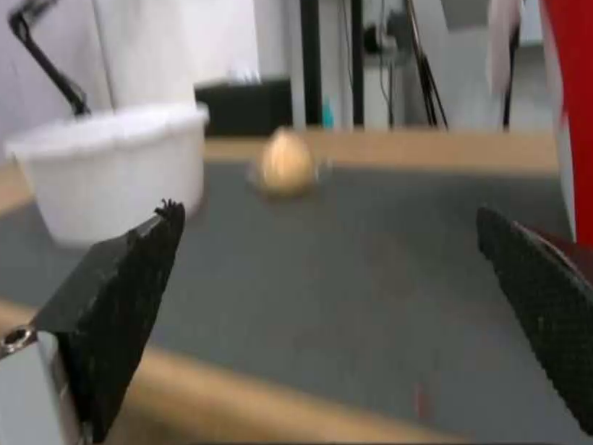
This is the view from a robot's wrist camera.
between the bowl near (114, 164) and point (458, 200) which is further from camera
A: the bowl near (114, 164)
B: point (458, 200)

B: point (458, 200)

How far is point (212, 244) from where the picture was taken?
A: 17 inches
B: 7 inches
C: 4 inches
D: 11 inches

A: 17 inches

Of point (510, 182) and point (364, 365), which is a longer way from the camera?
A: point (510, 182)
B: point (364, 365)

A: point (510, 182)

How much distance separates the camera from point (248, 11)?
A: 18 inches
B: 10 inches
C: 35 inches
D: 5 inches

C: 35 inches

